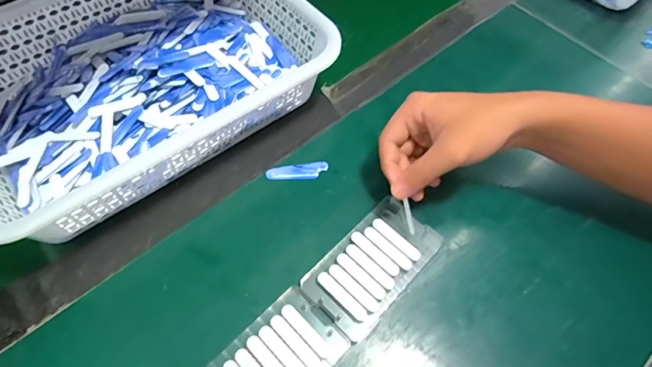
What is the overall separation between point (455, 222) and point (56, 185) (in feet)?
1.24

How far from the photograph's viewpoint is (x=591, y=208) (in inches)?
16.73

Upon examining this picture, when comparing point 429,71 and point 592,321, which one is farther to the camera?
point 429,71

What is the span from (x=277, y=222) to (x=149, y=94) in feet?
0.64

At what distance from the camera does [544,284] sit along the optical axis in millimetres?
364

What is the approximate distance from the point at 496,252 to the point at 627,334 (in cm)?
11.8

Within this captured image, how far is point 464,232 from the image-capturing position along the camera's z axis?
0.38m

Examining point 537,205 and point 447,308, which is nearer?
point 447,308

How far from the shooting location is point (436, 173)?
0.34 meters

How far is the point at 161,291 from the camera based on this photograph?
347mm

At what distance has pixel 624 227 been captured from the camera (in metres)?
0.41

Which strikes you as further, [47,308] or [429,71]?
[429,71]

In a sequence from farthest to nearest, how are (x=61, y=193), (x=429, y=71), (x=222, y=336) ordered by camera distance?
(x=429, y=71)
(x=61, y=193)
(x=222, y=336)

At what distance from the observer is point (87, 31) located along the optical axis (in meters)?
0.46

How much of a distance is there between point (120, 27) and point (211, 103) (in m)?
0.15

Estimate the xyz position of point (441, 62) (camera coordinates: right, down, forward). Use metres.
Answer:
(0.147, -0.153, 0.523)

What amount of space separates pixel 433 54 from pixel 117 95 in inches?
14.49

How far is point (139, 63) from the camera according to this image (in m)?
0.43

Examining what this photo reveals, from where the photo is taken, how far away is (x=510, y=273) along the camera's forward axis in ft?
1.21

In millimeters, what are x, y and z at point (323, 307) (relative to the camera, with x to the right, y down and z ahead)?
(-2, 103, 340)

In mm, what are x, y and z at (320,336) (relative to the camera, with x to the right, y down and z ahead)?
(-4, 122, 329)

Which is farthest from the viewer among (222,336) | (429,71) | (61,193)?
(429,71)

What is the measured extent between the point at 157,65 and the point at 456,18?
370mm
